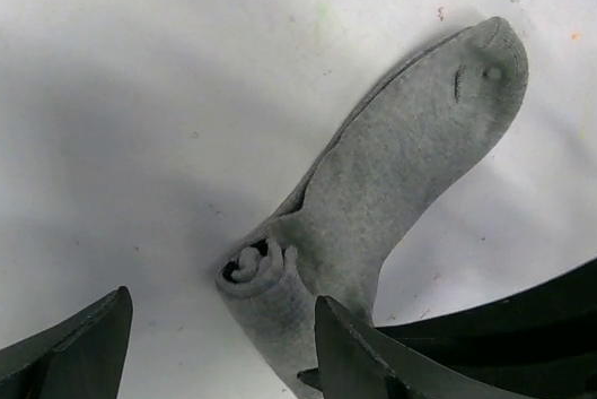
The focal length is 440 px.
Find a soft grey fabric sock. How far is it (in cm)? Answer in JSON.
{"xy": [377, 191], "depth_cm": 21.6}
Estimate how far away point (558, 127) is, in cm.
26.8
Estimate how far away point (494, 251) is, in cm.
29.2
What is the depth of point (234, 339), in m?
0.215
